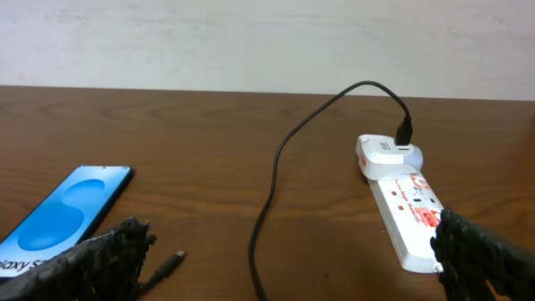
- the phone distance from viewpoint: 29.8 centimeters
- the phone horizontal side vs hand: left
